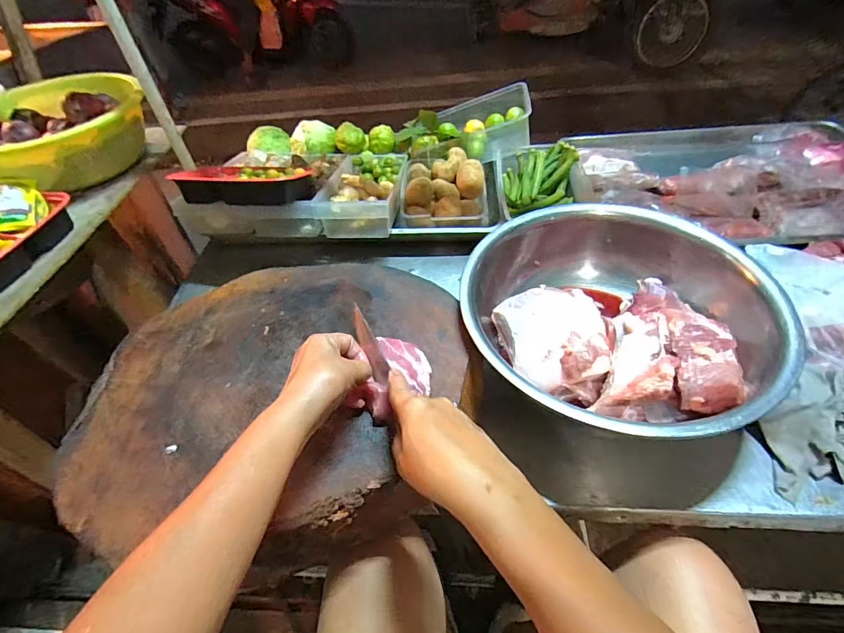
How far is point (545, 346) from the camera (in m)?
0.506
